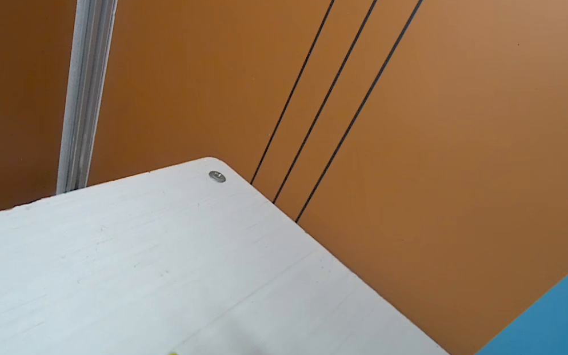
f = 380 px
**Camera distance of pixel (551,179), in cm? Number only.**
35.4

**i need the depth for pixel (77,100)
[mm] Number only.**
598

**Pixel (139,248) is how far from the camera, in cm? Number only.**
17.3

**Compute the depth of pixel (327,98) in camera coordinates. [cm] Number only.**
42.6

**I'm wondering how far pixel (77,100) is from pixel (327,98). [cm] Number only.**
43.0

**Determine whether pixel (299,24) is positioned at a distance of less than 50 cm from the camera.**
Yes.

